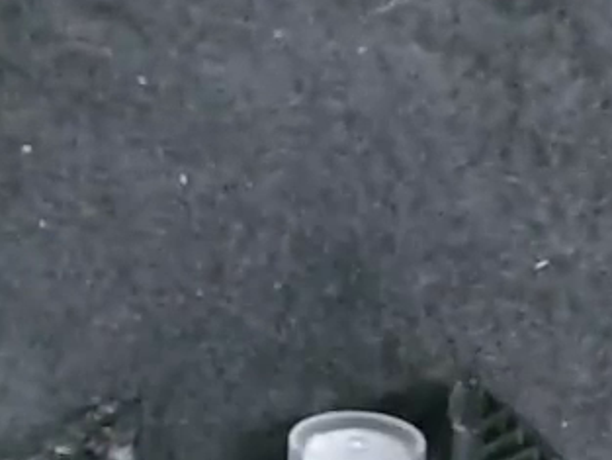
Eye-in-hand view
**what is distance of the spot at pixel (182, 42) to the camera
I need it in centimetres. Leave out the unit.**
10.8

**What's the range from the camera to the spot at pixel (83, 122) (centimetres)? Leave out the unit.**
10.7

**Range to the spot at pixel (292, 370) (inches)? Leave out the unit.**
4.8

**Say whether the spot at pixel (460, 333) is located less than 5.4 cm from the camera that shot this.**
no

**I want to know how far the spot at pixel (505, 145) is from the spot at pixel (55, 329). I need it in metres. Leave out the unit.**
0.064

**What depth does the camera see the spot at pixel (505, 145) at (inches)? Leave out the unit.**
4.8

